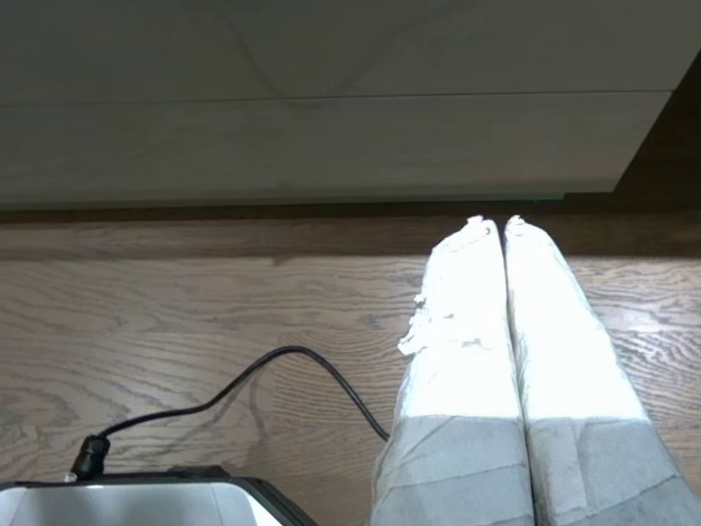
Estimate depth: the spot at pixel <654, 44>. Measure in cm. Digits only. 47.7
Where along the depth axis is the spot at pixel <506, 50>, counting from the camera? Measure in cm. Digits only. 50.4
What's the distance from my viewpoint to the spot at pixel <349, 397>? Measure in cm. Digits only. 84.7
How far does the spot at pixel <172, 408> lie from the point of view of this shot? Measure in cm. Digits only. 89.0
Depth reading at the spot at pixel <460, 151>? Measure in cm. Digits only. 68.8
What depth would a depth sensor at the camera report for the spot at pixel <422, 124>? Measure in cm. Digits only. 63.3
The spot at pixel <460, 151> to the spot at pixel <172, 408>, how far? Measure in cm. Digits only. 51.9
